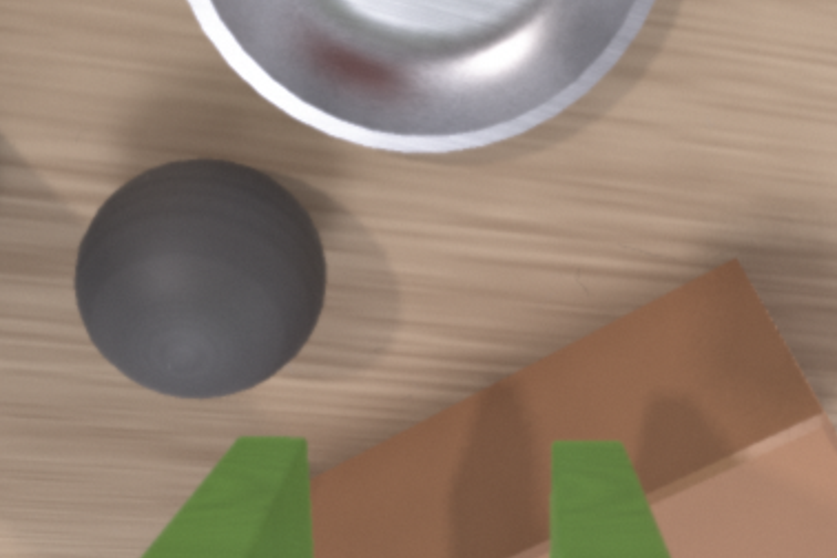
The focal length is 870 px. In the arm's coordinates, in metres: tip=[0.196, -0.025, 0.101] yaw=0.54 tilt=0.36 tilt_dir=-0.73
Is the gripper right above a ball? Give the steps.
Ball: at (200, 277)
Spot straight below the gripper: (418, 196)
Offset right in the picture ≈ -0.035 m
Offset up in the picture ≈ 0.010 m (measured parallel to the ground, though from here the point appears below the landing spot)
Picture right, in the arm's axes = (cos(yaw), sin(yaw)) = (cos(0.54), sin(0.54)) = (0.858, 0.514)
Picture up, in the arm's axes = (-sin(yaw), cos(yaw)) = (-0.514, 0.858)
Move = offset right × picture right + offset up × picture up = -0.035 × (0.858, 0.514) + 0.010 × (-0.514, 0.858) = (-0.035, -0.009) m
Target = tip + move = (0.196, -0.025) + (-0.035, -0.009) = (0.161, -0.034) m
Length of the move = √((-0.035)² + (-0.009)²) = 0.036 m
Lined up (within 0.02 m)? 0.036 ≥ 0.02, so no
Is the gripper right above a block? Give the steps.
Block: at (698, 448)
Spot straight below the gripper: (418, 196)
Offset right in the picture ≈ 0.048 m
Offset up in the picture ≈ -0.030 m
Picture right, in the arm's axes = (cos(yaw), sin(yaw)) = (cos(0.54), sin(0.54)) = (0.858, 0.514)
Picture up, in the arm's axes = (-sin(yaw), cos(yaw)) = (-0.514, 0.858)
Move = offset right × picture right + offset up × picture up = 0.048 × (0.858, 0.514) + (-0.030) × (-0.514, 0.858) = (0.057, -0.001) m
Target = tip + move = (0.196, -0.025) + (0.057, -0.001) = (0.253, -0.026) m
Length of the move = √(0.057² + (-0.001)²) = 0.057 m
Lined up (within 0.02 m)? 0.057 ≥ 0.02, so no
